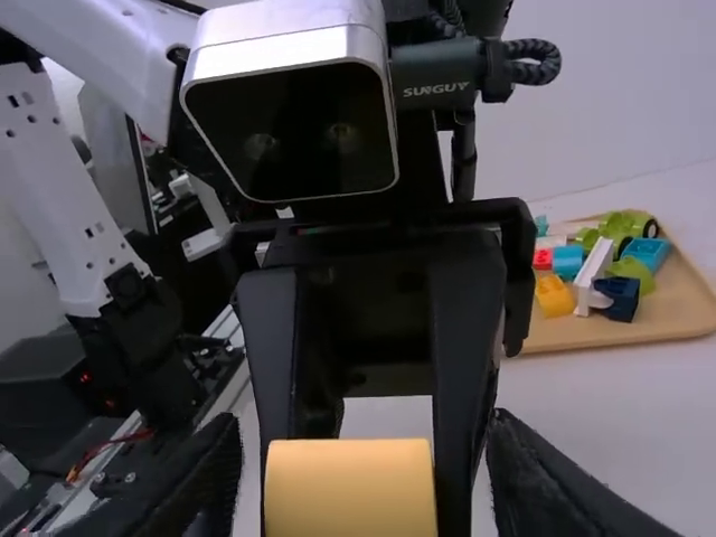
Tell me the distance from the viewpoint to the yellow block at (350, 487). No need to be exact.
84 mm.
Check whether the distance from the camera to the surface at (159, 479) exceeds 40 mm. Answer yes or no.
yes
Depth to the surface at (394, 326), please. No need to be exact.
I'd say 148 mm.
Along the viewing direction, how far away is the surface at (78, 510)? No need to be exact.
It's 412 mm away.
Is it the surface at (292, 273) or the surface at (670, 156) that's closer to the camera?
It looks like the surface at (292, 273) is nearer.
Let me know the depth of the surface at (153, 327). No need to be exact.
I'd estimate 419 mm.
